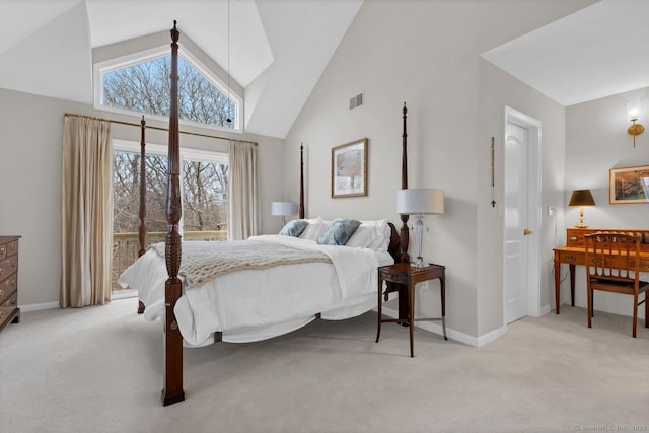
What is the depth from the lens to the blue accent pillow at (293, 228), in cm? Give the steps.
Opposite edges: (279, 234), (308, 222)
Real size across the line of sight ≈ 43.4 cm
Size in pixels = √((308 − 279)² + (234 − 222)²) = 31 px
Focal length ≈ 310 px
Depth = focal length × real size / size in pixels = 310 × 43.4 / 31 = 434.0 cm
